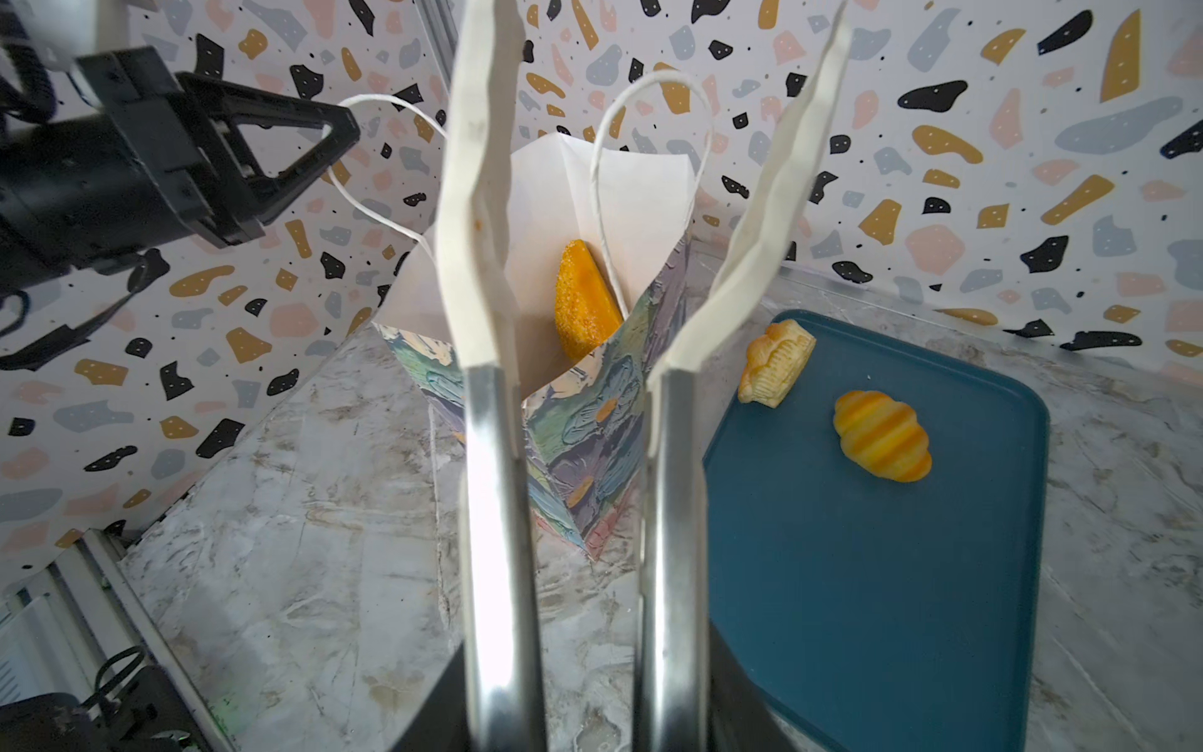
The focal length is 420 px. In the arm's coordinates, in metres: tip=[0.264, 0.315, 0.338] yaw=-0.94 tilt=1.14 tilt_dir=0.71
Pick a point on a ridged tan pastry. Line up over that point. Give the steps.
Ridged tan pastry: at (779, 351)
Where the gripper would land: (587, 613)
Error right in the image ≈ 0.151 m
Error up in the image ≈ 0.246 m
Image right, in the arm's axes = (cos(yaw), sin(yaw)) = (cos(-0.94), sin(-0.94)) = (0.590, -0.808)
Image up, in the arm's axes = (-sin(yaw), cos(yaw)) = (0.808, 0.590)
Move = error right · image right + error up · image up = 0.151 · (0.590, -0.808) + 0.246 · (0.808, 0.590) = (0.288, 0.023) m
New position = tip + move = (0.264, 0.315) + (0.288, 0.023) = (0.552, 0.338) m
Length of the move = √(0.288² + 0.023²) = 0.289 m
Lined up to begin with (within 0.02 m)? 0.289 ≥ 0.02, so no
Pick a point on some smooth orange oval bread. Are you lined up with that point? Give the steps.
Smooth orange oval bread: at (883, 437)
Where the gripper would land: (587, 613)
Error right in the image ≈ 0.228 m
Error up in the image ≈ 0.170 m
Image right, in the arm's axes = (cos(yaw), sin(yaw)) = (cos(-0.94), sin(-0.94)) = (0.590, -0.808)
Image up, in the arm's axes = (-sin(yaw), cos(yaw)) = (0.808, 0.590)
Move = error right · image right + error up · image up = 0.228 · (0.590, -0.808) + 0.170 · (0.808, 0.590) = (0.272, -0.084) m
New position = tip + move = (0.264, 0.315) + (0.272, -0.084) = (0.536, 0.231) m
Length of the move = √(0.272² + (-0.084)²) = 0.285 m
Lined up (within 0.02 m)? 0.285 ≥ 0.02, so no
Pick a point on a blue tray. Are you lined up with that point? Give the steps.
Blue tray: at (874, 581)
Where the gripper would land: (587, 613)
Error right in the image ≈ 0.199 m
Error up in the image ≈ 0.070 m
Image right, in the arm's axes = (cos(yaw), sin(yaw)) = (cos(-0.94), sin(-0.94)) = (0.590, -0.808)
Image up, in the arm's axes = (-sin(yaw), cos(yaw)) = (0.808, 0.590)
Move = error right · image right + error up · image up = 0.199 · (0.590, -0.808) + 0.070 · (0.808, 0.590) = (0.174, -0.119) m
New position = tip + move = (0.264, 0.315) + (0.174, -0.119) = (0.438, 0.196) m
Length of the move = √(0.174² + (-0.119)²) = 0.211 m
Lined up (within 0.02 m)? 0.211 ≥ 0.02, so no
